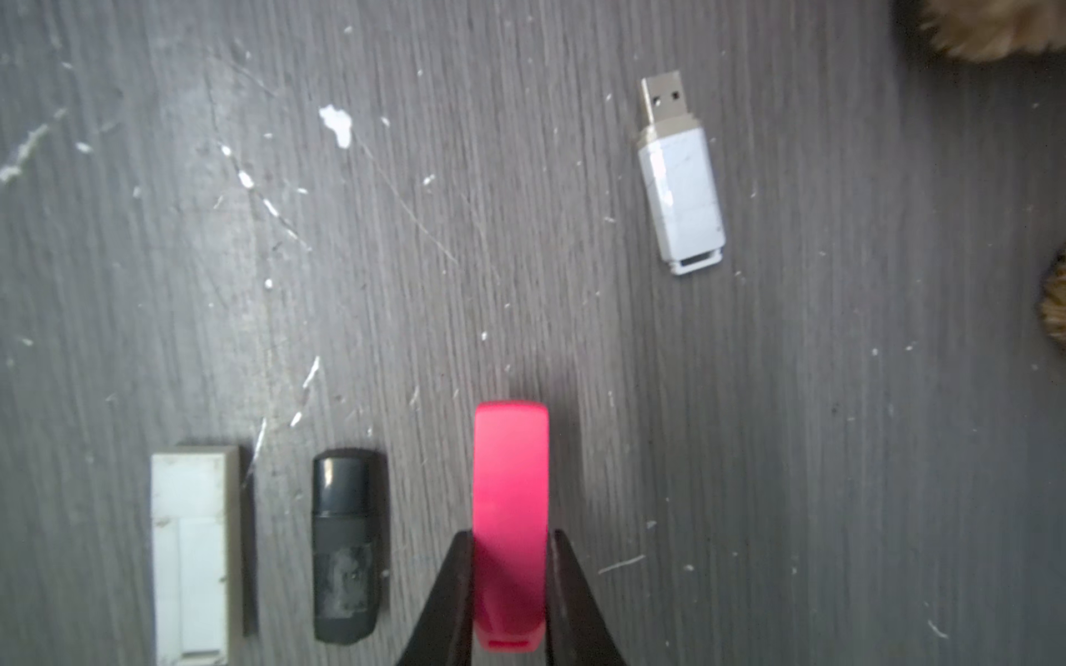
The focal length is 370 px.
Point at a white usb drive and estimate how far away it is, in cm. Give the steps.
Position in the image: (680, 183)
Endpoints: (643, 180), (711, 166)
Span in the image = sqrt((711 - 643)**2 + (180 - 166)**2) = 69 px
True span ~ 2.0 cm
Depth = focal length * true span / span in the image = 370 * 2.0 / 69 = 10.7 cm
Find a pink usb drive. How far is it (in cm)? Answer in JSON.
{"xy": [510, 507], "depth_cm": 8.5}
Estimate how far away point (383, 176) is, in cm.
10.6
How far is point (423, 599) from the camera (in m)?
0.12
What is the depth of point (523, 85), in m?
0.11
